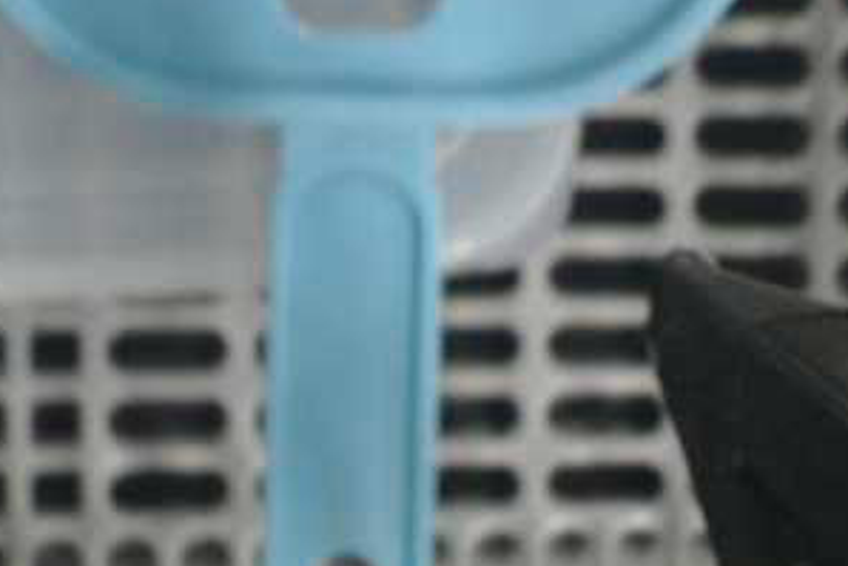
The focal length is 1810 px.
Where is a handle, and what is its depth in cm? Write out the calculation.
Location: (348, 413)
Endpoints: (265, 398), (435, 400)
Apparent span = √((435 - 265)² + (400 - 398)²) = 170 px
True span ≈ 2.6 cm
Depth = focal length · true span / apparent span = 1810 · 2.6 / 170 = 27.7 cm
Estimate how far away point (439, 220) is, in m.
0.276
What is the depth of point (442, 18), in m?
0.277
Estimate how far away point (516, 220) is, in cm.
28.2
